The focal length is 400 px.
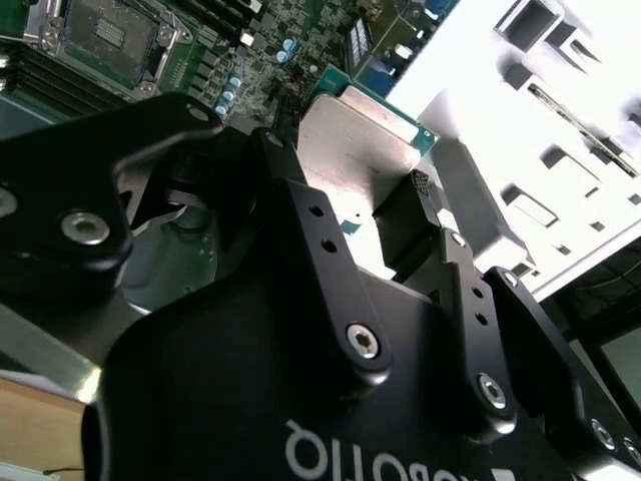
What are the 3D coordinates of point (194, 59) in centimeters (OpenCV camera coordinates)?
(-9.3, -13.5, 29.7)

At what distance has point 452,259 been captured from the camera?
0.379ft

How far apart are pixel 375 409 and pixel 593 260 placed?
1.536ft

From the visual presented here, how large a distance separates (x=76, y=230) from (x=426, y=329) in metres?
0.074

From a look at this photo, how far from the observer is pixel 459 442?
7.3 cm

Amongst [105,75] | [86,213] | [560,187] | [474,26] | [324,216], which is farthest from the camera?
[560,187]

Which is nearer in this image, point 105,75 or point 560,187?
point 105,75

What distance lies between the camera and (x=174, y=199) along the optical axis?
112 mm

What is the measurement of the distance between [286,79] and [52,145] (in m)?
0.254

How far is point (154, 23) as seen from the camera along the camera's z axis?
28.1 cm

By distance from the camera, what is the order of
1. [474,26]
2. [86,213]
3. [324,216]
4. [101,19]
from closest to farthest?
[86,213], [324,216], [474,26], [101,19]

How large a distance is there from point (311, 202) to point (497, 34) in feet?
0.912

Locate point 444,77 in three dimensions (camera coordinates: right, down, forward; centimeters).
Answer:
(4.9, -6.3, 15.5)

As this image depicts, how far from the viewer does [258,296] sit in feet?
0.251

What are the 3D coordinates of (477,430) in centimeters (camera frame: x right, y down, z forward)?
(2.9, 3.5, 7.3)

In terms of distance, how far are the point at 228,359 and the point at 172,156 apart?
60mm

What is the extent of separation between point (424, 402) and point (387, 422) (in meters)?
0.011

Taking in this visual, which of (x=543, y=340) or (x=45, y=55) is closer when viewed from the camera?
(x=543, y=340)

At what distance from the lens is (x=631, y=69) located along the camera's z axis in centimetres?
30.4

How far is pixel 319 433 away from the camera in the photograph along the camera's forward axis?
6.1 cm

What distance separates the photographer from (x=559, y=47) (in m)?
0.276

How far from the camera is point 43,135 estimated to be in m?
0.075

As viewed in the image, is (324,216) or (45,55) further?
(45,55)
